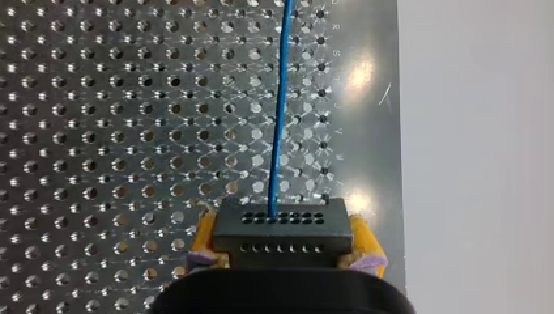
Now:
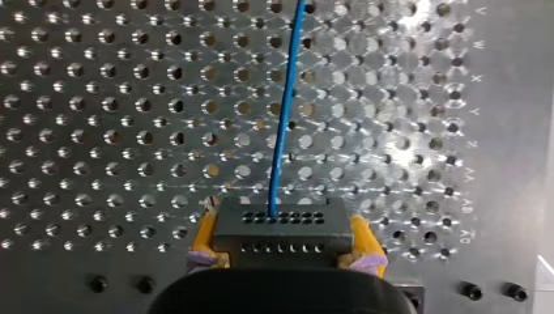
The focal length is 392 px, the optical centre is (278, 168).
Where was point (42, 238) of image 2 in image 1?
out of view
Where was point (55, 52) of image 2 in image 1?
out of view
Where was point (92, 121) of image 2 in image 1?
[15, 238]
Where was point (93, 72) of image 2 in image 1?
[17, 197]
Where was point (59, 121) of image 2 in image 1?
out of view
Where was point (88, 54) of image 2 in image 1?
[12, 182]
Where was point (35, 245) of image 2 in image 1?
out of view
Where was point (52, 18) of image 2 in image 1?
out of view
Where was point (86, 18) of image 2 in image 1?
[11, 153]
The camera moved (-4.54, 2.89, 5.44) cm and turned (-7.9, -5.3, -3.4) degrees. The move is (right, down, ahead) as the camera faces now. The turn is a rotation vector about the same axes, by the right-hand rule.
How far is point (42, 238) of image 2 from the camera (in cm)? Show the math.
Same point in image 1: out of view, so can't triangulate
Estimated depth ~ 25.1 cm
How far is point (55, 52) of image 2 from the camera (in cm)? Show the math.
Same point in image 1: out of view, so can't triangulate
Estimated depth ~ 23.8 cm
